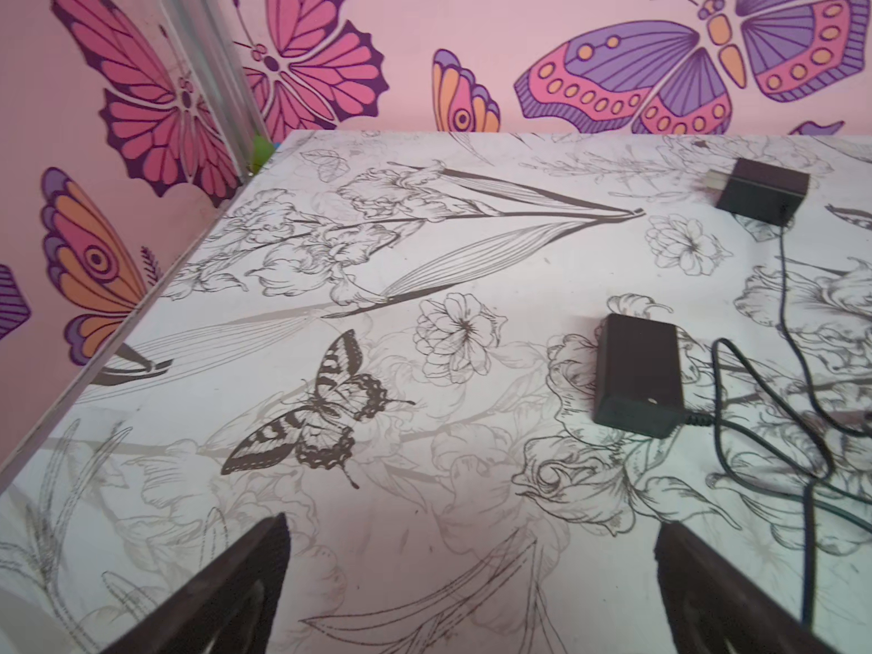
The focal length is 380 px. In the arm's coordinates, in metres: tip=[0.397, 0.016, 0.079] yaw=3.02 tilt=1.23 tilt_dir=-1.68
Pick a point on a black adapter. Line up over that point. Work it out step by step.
Black adapter: pixel (764, 192)
Going straight down, the gripper lands at: (471, 602)
Error right in the image ≈ 0.215 m
Error up in the image ≈ 0.221 m
Image right, in the arm's axes = (cos(yaw), sin(yaw)) = (cos(3.02), sin(3.02)) = (-0.993, 0.121)
Image up, in the arm's axes = (-sin(yaw), cos(yaw)) = (-0.121, -0.993)
Move = error right · image right + error up · image up = 0.215 · (-0.993, 0.121) + 0.221 · (-0.121, -0.993) = (-0.240, -0.193) m
Goal = tip + move = (0.397, 0.016) + (-0.240, -0.193) = (0.157, -0.177) m
Distance to move = √((-0.240)² + (-0.193)²) = 0.308 m
Lined up already (within 0.02 m)? 0.308 ≥ 0.02, so no
